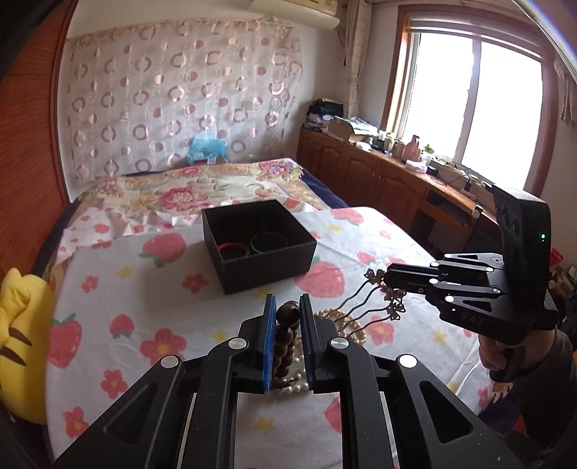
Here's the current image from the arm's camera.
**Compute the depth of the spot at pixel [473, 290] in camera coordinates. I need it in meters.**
I'd say 0.128 meters.

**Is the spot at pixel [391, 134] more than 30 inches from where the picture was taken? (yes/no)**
Yes.

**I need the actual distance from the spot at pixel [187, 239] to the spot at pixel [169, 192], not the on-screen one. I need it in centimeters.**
Best guess: 90.4 centimeters.

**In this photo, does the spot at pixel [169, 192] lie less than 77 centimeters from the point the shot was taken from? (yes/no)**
No.

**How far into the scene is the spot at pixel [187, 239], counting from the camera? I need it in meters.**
Estimated at 0.343 meters.

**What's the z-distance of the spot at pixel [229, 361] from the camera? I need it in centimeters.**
That's 6.8 centimeters.

